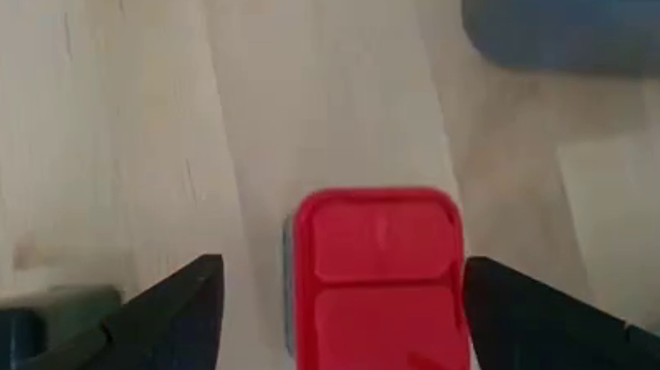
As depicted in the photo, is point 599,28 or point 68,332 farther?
point 599,28

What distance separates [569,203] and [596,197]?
1.3 centimetres

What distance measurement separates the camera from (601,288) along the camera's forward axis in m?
0.24

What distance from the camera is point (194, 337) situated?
83mm

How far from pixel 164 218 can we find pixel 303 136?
0.07 m

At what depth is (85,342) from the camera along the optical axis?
0.219 ft

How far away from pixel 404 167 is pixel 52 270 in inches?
5.98

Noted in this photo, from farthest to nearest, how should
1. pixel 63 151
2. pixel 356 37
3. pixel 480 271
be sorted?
pixel 356 37
pixel 63 151
pixel 480 271

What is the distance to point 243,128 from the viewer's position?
0.23 m

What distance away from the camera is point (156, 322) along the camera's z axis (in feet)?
0.24

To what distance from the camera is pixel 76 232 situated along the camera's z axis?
0.21m

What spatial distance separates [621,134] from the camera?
24.8 centimetres

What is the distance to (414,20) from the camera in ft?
0.79

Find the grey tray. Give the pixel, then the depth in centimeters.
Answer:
(632, 10), 16.7 centimeters

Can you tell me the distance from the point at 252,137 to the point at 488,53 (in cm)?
11.0

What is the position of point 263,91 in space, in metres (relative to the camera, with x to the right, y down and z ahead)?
(-0.029, -0.040, 0.229)

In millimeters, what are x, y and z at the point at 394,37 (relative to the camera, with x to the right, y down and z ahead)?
(28, -65, 239)

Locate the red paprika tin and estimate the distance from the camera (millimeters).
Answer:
(379,309), 143 millimeters

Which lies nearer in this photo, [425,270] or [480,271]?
[480,271]
